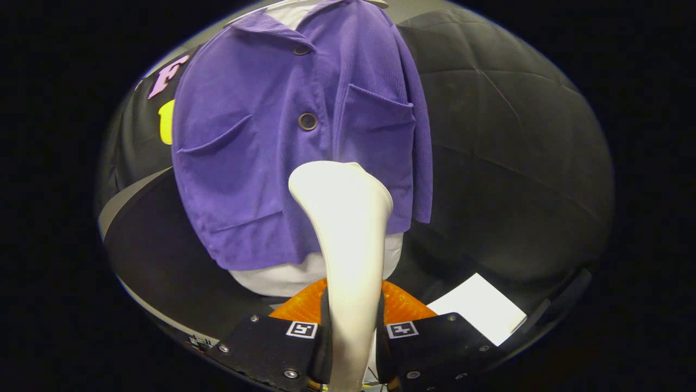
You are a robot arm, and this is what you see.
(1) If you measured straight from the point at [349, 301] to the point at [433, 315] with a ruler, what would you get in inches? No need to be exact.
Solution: About 2 inches
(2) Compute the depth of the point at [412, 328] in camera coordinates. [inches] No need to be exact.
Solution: About 2 inches
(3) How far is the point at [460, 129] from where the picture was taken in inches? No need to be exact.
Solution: About 17 inches
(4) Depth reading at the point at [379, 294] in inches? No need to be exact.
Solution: About 4 inches
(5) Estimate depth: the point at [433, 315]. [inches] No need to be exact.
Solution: About 3 inches
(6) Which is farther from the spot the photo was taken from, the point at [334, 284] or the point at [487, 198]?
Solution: The point at [487, 198]
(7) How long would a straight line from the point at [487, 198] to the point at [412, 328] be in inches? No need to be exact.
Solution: About 20 inches
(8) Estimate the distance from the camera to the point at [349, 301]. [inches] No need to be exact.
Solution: About 4 inches
